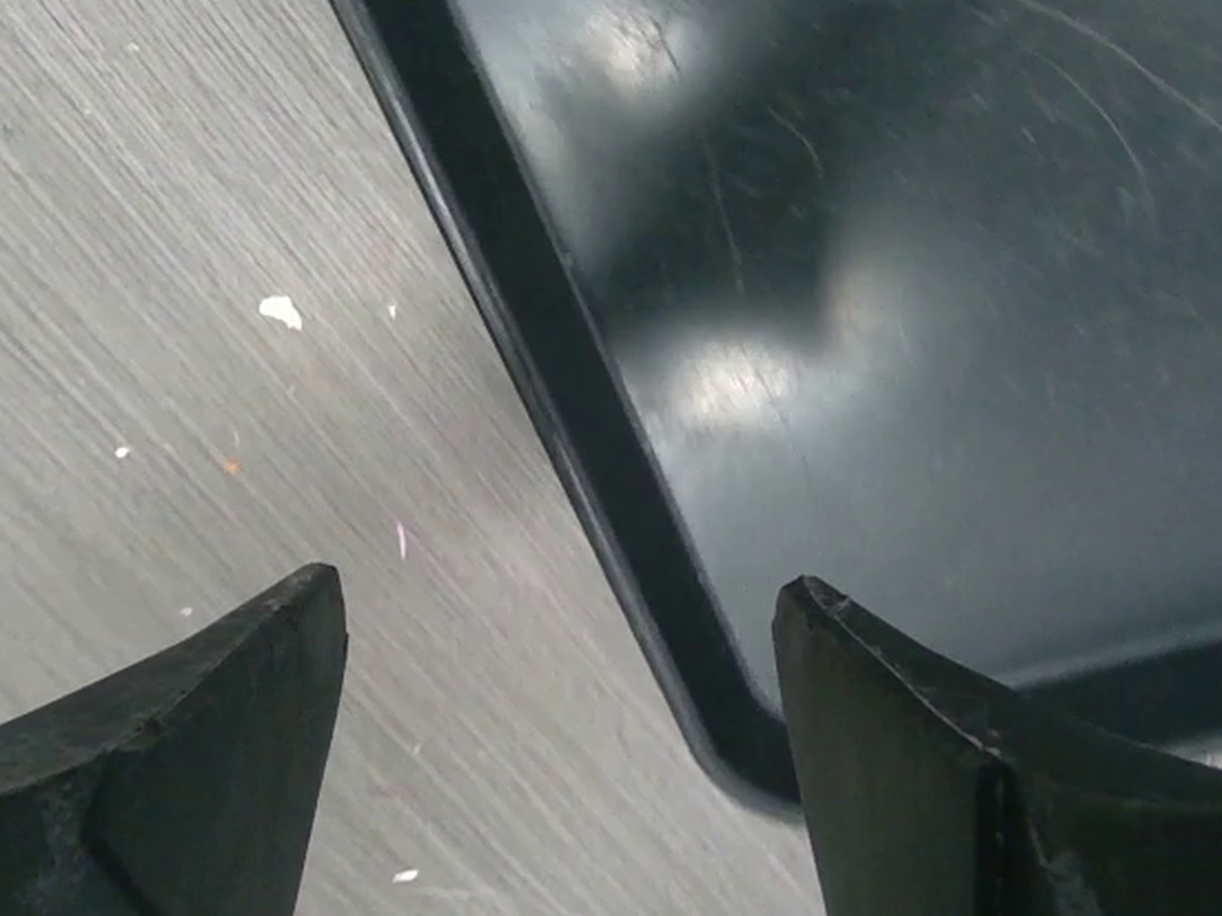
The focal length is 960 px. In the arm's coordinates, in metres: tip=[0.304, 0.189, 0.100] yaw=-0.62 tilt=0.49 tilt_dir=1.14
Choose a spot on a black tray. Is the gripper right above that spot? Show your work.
Black tray: pixel (990, 242)
Spot straight below the gripper: (592, 442)
Gap right in the image ≈ 0.082 m
Gap up in the image ≈ 0.041 m
Image right, in the arm's axes = (cos(yaw), sin(yaw)) = (cos(-0.62), sin(-0.62)) = (0.814, -0.581)
Image up, in the arm's axes = (-sin(yaw), cos(yaw)) = (0.581, 0.814)
Move = gap right * image right + gap up * image up = 0.082 * (0.814, -0.581) + 0.041 * (0.581, 0.814) = (0.091, -0.014) m
New position = tip + move = (0.304, 0.189) + (0.091, -0.014) = (0.395, 0.175) m
Distance to move = sqrt(0.091^2 + (-0.014)^2) = 0.092 m
Lined up (within 0.02 m)? 0.092 >= 0.02, so no
